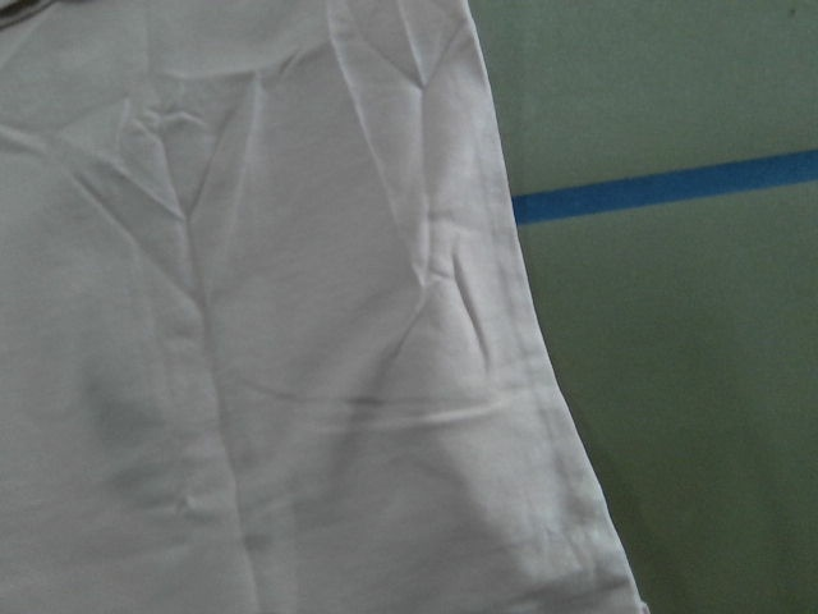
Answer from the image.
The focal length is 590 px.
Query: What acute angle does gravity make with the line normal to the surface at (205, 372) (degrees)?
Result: 0
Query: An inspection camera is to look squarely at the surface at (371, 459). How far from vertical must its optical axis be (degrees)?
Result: 0
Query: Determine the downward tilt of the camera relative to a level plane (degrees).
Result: 84
